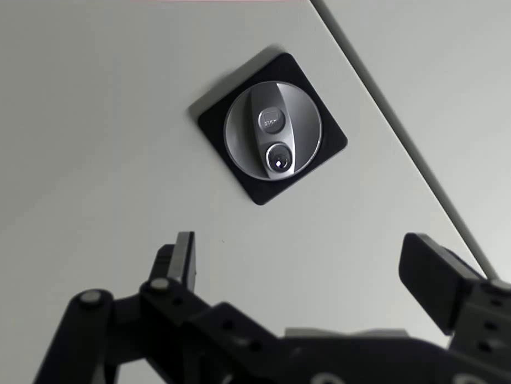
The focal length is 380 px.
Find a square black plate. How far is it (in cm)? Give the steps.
Location: (282, 69)
Edges: (225, 163), (318, 96)
Size in the image = √((318 - 225)² + (163 - 96)²) = 115 px
True size ≈ 8.6 cm
Distance from the camera = focal length · true size / size in the image = 380 · 8.6 / 115 = 28.4 cm
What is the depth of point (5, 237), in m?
0.311
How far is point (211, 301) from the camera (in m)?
0.322
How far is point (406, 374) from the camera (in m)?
0.076
